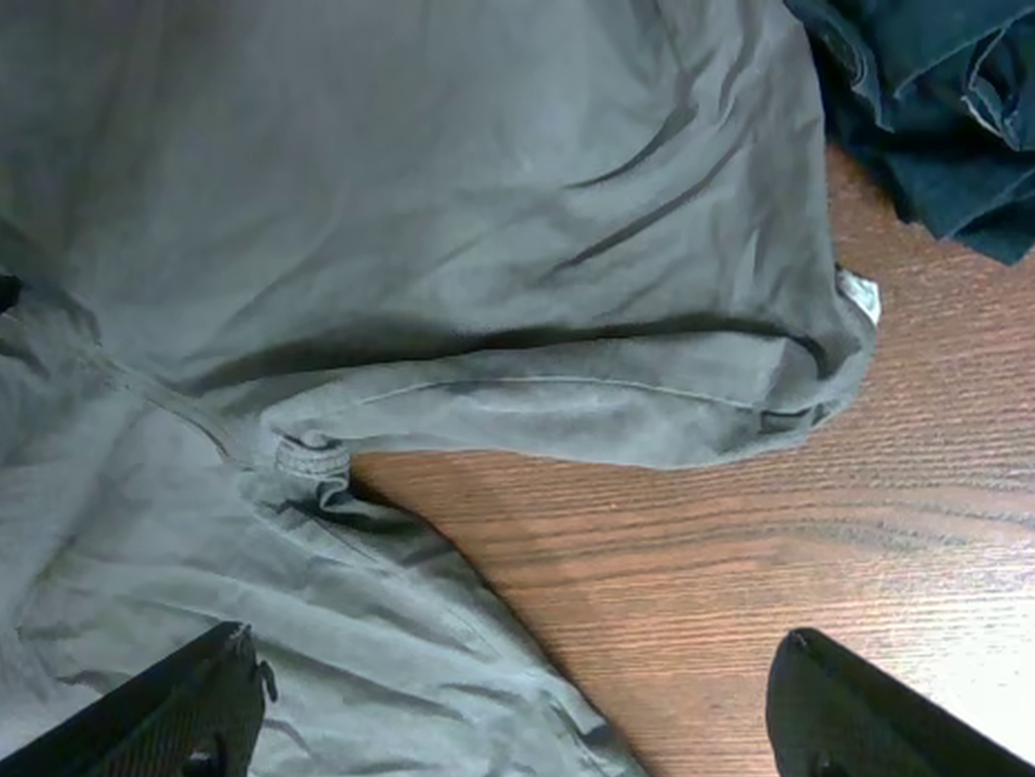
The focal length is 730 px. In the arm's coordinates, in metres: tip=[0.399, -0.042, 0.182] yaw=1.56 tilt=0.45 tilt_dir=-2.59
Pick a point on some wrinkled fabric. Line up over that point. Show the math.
Wrinkled fabric: pixel (379, 223)
Going straight down, the gripper lands at: (637, 465)
Error right in the picture ≈ -0.105 m
Error up in the picture ≈ 0.096 m
Picture right, in the arm's axes = (cos(yaw), sin(yaw)) = (cos(1.56), sin(1.56)) = (0.011, 1.000)
Picture up, in the arm's axes = (-sin(yaw), cos(yaw)) = (-1.000, 0.011)
Move = error right · picture right + error up · picture up = -0.105 · (0.011, 1.000) + 0.096 · (-1.000, 0.011) = (-0.097, -0.104) m
Target = tip + move = (0.399, -0.042) + (-0.097, -0.104) = (0.302, -0.146) m
Length of the move = √((-0.097)² + (-0.104)²) = 0.142 m
Lined up already (within 0.02 m)? 0.142 ≥ 0.02, so no
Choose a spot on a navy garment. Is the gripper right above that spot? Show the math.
Navy garment: pixel (998, 99)
Going straight down, the gripper lands at: (637, 465)
Error right in the picture ≈ 0.106 m
Error up in the picture ≈ 0.116 m
Picture right, in the arm's axes = (cos(yaw), sin(yaw)) = (cos(1.56), sin(1.56)) = (0.011, 1.000)
Picture up, in the arm's axes = (-sin(yaw), cos(yaw)) = (-1.000, 0.011)
Move = error right · picture right + error up · picture up = 0.106 · (0.011, 1.000) + 0.116 · (-1.000, 0.011) = (-0.115, 0.107) m
Target = tip + move = (0.399, -0.042) + (-0.115, 0.107) = (0.284, 0.065) m
Length of the move = √((-0.115)² + 0.107²) = 0.157 m
Lined up (within 0.02 m)? 0.157 ≥ 0.02, so no
